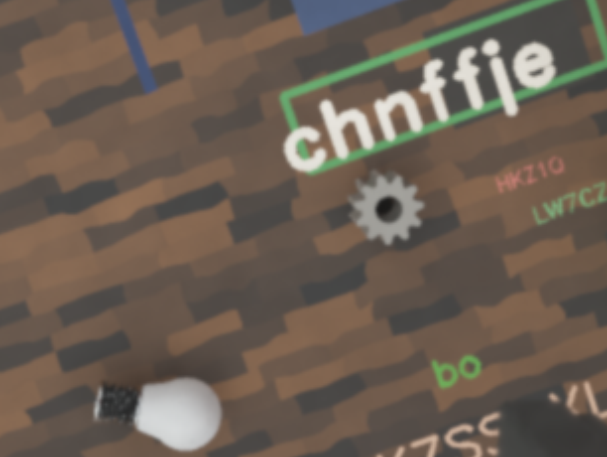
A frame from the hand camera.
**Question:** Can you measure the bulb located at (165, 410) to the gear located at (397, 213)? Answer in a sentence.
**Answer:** In the real scene, the bulb located at (165, 410) and the gear located at (397, 213) are separated by 11.7 centimeters, point to point.

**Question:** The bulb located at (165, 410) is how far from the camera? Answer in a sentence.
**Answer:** The range from the camera to the bulb located at (165, 410) is 39.2 centimeters.

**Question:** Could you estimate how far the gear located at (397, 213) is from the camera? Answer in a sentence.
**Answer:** The gear located at (397, 213) lies at roughly 39.9 centimeters from the camera.

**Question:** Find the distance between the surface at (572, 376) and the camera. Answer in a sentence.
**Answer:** The surface at (572, 376) lies at roughly 43.0 centimeters from the camera.

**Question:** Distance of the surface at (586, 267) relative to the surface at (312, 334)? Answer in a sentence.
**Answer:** The actual distance between the surface at (312, 334) and the surface at (586, 267) is close to 11.4 centimeters.

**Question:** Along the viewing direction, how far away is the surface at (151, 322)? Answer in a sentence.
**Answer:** The surface at (151, 322) appears at a camera distance of 41.1 centimeters.

